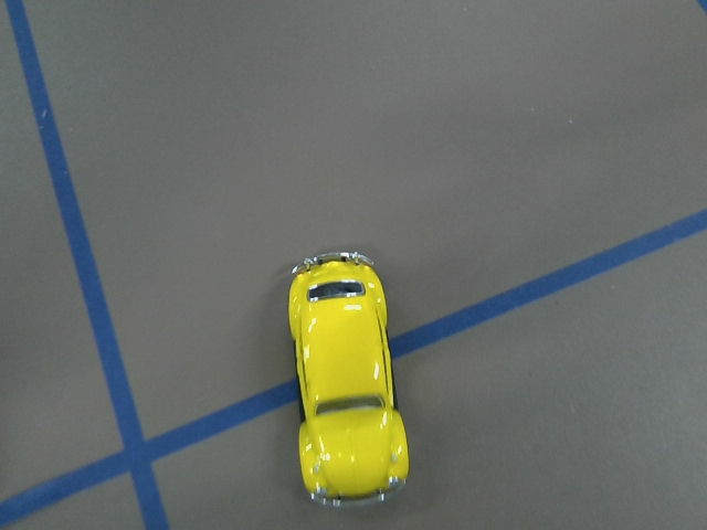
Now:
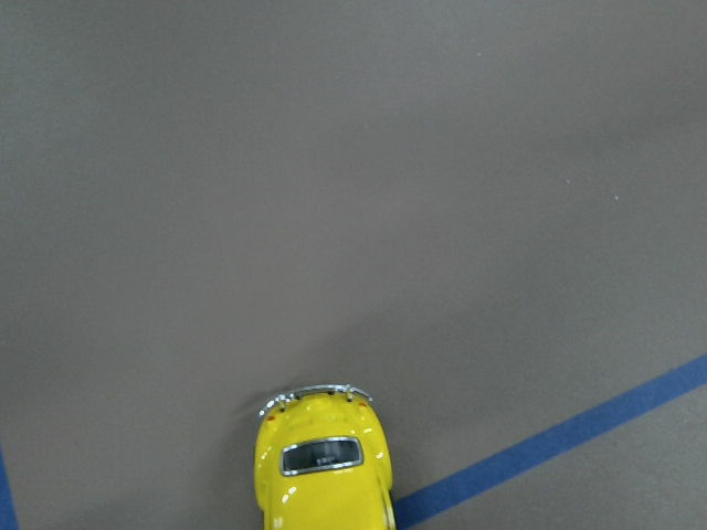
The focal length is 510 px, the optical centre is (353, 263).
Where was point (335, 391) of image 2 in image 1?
[346, 258]
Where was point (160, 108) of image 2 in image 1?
[212, 55]
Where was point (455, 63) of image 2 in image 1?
[446, 16]
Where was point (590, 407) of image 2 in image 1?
[540, 277]
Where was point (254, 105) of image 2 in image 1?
[285, 52]
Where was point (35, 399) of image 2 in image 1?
[128, 265]
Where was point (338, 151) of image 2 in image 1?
[351, 87]
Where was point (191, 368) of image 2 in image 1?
[241, 245]
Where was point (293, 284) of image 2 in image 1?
[315, 186]
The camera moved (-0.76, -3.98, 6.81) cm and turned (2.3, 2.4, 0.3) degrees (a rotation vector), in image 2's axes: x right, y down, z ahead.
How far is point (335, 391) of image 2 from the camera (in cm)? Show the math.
Match in image 1: (346, 258)
Lens distortion: small
Corrected for the turn = (346, 258) rotated by (-2.3, -2.4, -0.3) degrees = (325, 279)
Parallax in y = 279 - 391 = -112 px
Pixels from centre = 279 - 263 = 16 px
Depth = (focal length · move down - pixels from centre · move ahead) / parallax = (510 · (-3.98) - 16 · 6.81) / (-112) = (-2029.8 - 108.96) / (-112) = -2138.76 / (-112) = 19.1 cm
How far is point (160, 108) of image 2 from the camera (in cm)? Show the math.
Match in image 1: (212, 55)
Lens distortion: small
Corrected for the turn = (212, 55) rotated by (-2.3, -2.4, -0.3) degrees = (190, 77)
Parallax in y = 77 - 108 = -31 px
Pixels from centre = 77 - 263 = -186 px
Depth = (focal length · move down - pixels from centre · move ahead) / parallax = (510 · (-3.98) - (-186) · 6.81) / (-31) = (-2029.8 - (-1266.66)) / (-31) = -763.14 / (-31) = 24.6 cm
